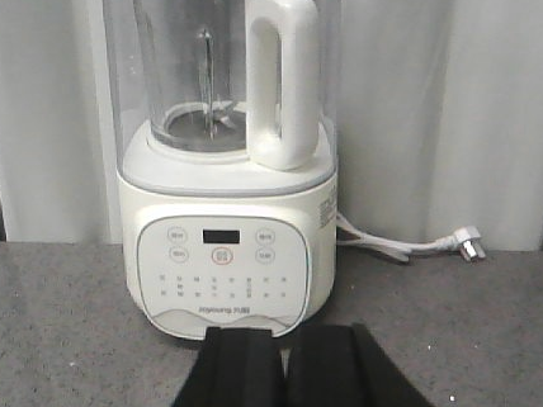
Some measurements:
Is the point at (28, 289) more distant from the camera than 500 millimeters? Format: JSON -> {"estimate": true}
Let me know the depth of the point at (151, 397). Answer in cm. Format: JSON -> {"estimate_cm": 53.6}
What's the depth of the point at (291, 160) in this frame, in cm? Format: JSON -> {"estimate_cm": 52.3}
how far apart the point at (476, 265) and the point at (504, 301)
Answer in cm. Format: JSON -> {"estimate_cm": 6.5}
